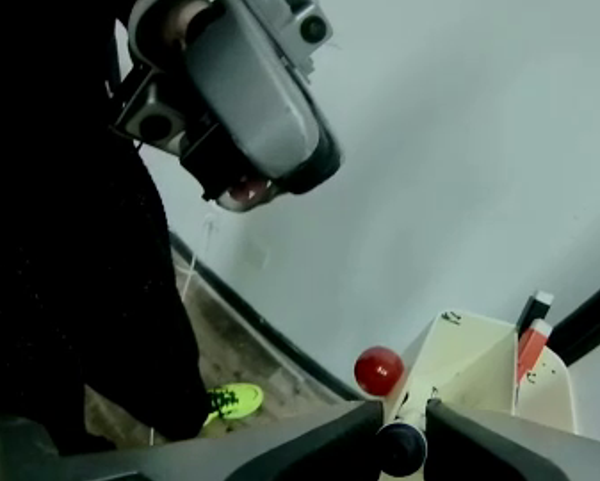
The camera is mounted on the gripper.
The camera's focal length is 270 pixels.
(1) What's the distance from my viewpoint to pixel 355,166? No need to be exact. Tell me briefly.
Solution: It's about 64cm away.
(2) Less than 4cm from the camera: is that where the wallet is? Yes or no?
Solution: I don't see the wallet anywhere in the frame.
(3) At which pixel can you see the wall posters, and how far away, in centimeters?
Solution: No wall posters in view, so I can't say.
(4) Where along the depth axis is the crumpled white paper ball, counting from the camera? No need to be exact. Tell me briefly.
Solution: I don't see any crumpled white paper ball in this image.
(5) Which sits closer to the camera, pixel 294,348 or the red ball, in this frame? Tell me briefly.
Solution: The red ball, I think.
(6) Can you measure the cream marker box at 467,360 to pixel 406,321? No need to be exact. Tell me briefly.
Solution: I get 57cm.
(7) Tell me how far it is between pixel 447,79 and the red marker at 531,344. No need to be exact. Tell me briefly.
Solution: That's roughly 55cm.
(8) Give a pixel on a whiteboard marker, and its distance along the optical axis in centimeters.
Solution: 401,451, 8cm
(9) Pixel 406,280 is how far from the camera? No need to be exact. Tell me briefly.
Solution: 64cm from the camera.
